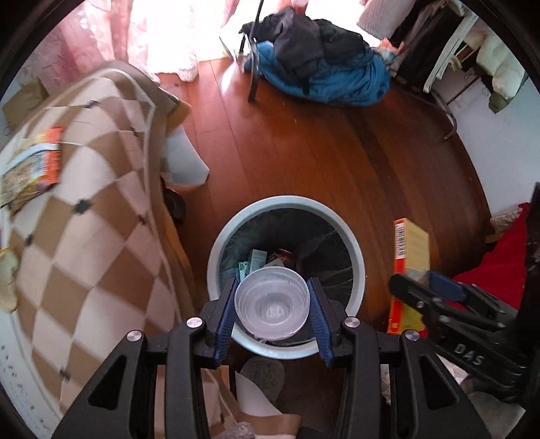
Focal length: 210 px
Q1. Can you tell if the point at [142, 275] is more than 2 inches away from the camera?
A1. Yes

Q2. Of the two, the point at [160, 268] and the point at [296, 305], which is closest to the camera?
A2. The point at [296, 305]

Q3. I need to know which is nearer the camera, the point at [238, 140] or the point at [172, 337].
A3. The point at [172, 337]

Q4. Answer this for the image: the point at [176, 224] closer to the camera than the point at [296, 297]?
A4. No

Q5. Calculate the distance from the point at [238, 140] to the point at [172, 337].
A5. Roughly 26.0 inches

